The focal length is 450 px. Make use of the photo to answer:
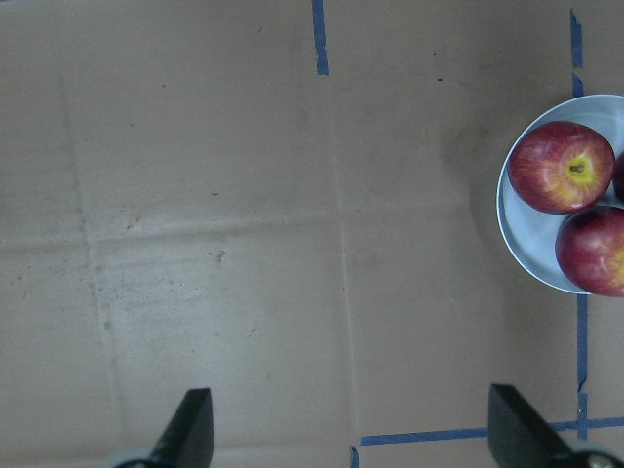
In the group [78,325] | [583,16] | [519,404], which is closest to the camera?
[519,404]

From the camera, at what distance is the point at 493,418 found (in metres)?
0.141

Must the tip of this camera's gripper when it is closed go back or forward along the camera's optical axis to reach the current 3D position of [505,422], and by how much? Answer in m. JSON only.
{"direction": "back", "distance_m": 0.029}

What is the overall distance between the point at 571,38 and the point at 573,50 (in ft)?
0.035

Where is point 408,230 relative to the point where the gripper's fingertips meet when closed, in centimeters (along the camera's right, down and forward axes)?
(8.0, -6.3, 28.2)

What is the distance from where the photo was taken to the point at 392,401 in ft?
1.531

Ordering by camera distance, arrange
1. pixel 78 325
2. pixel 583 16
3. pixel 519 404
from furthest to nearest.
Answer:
1. pixel 78 325
2. pixel 583 16
3. pixel 519 404

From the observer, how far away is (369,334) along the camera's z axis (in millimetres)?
457

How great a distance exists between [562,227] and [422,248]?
129mm

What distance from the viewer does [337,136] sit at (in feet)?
1.415

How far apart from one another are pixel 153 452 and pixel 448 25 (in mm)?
424

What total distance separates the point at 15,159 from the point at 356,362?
39.2cm

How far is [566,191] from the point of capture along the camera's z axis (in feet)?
1.189

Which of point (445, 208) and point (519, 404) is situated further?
point (445, 208)

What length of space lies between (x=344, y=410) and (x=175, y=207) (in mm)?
269

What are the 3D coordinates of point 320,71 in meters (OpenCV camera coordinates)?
(0.006, -0.153, 0.423)

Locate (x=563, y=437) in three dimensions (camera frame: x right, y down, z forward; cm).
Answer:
(26.0, 21.0, 46.9)

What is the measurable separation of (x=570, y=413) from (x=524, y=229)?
20.4 centimetres

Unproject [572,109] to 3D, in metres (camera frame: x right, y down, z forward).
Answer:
(0.236, -0.114, 0.410)

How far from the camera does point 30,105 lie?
1.414 ft

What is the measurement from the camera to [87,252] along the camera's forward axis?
45.0 centimetres

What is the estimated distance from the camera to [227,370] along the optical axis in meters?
0.465

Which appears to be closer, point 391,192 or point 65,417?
point 391,192

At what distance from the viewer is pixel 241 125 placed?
431 millimetres

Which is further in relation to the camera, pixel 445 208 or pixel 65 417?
pixel 65 417

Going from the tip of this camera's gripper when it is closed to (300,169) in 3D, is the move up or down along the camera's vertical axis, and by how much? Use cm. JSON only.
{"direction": "up", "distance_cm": 12.2}

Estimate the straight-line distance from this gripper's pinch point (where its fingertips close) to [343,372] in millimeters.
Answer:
315
